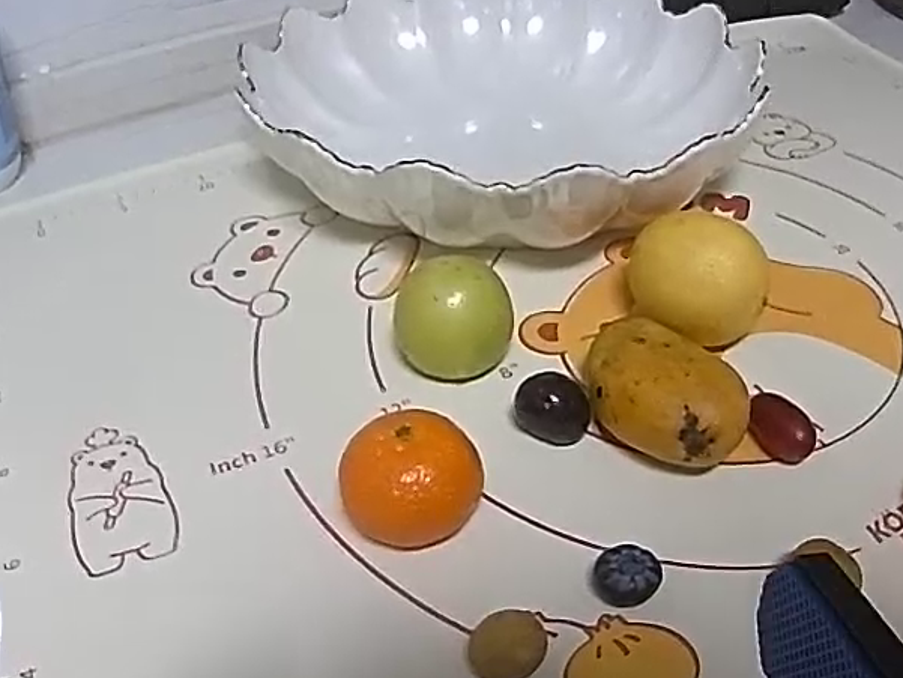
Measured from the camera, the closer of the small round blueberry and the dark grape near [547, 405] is the small round blueberry.
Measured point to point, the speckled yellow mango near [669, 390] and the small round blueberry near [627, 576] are 7 cm apart.
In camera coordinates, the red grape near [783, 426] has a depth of 31 cm.
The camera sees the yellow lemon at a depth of 35 cm.
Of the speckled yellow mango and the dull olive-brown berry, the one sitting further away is the speckled yellow mango.
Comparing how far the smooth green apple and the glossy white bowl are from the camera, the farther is the glossy white bowl.
